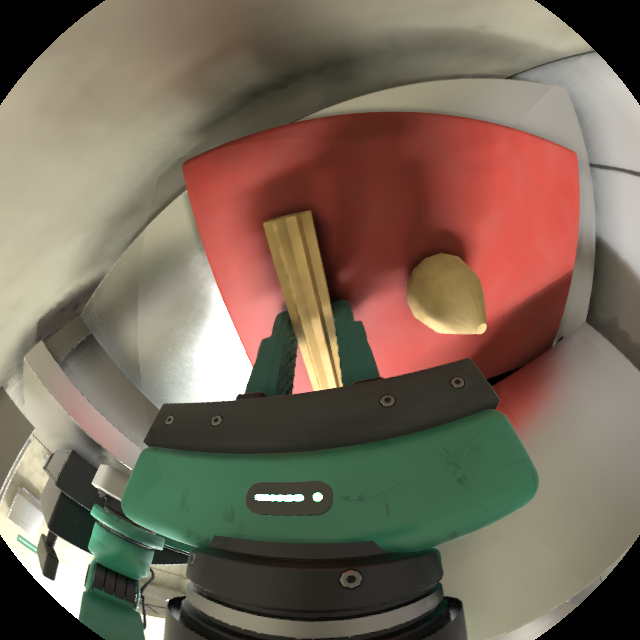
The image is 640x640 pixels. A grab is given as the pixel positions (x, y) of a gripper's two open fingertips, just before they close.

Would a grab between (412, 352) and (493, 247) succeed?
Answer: Yes

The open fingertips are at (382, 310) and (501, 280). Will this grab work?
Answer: Yes

